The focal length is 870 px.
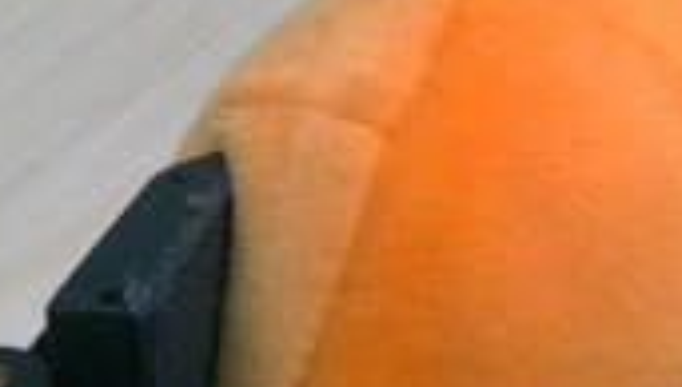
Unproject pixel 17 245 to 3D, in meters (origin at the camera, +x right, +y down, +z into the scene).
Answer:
(-0.089, 0.014, 0.252)

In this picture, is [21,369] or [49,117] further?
[49,117]

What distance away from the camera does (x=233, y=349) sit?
3.48 inches

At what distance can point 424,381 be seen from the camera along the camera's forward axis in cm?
7.9

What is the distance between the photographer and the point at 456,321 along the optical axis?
0.259 ft

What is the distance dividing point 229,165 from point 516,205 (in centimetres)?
3.2

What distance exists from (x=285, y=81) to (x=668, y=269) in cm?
4.4

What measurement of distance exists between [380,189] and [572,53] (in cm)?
2.4

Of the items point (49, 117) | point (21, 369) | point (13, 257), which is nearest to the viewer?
point (21, 369)

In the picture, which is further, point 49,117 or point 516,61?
point 49,117

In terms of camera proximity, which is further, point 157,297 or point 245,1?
point 245,1

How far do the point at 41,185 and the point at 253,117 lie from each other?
0.624 feet

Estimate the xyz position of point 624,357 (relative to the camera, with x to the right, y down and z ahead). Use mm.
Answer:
(25, 15, 76)

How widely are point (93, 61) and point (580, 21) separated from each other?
0.247m

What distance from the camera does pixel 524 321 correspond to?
7.8cm

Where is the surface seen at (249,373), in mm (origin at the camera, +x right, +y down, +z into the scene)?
(-9, 17, 87)

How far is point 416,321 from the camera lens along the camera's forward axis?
0.080 meters

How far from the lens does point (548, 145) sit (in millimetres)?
83

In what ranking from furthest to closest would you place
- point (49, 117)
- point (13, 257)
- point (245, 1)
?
point (245, 1)
point (49, 117)
point (13, 257)

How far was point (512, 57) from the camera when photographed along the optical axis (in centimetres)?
8.8

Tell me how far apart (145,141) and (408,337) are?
0.213 metres

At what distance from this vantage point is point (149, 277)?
0.074m

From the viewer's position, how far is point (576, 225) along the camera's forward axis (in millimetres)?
80
